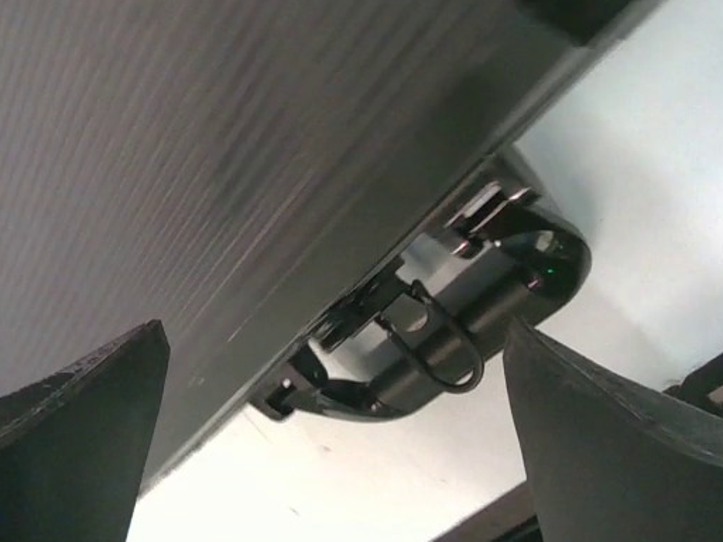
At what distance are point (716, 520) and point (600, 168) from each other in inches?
6.57

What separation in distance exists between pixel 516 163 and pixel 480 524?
0.198 m

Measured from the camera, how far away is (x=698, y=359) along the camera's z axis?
0.225 metres

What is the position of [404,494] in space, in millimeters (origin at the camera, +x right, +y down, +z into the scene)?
(22, 115, 315)

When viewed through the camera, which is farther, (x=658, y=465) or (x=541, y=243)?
(x=541, y=243)

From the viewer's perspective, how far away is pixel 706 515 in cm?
6.9

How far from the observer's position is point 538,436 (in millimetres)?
124

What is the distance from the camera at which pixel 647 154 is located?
0.207 meters

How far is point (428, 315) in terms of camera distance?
23.7 cm

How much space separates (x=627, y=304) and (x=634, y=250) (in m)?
0.021

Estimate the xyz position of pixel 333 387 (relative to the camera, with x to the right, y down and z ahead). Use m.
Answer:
(-0.012, 0.052, 0.270)

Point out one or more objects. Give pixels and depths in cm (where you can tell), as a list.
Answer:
- lid (161,137)
- handle (461,333): 23.3 cm

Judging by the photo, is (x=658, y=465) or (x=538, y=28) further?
(x=538, y=28)

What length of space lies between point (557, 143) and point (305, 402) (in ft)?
0.481

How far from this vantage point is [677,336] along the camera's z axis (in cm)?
22.5

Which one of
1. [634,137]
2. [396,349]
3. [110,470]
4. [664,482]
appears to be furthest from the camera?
[396,349]

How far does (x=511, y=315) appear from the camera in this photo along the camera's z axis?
0.225 m

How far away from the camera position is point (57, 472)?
89mm
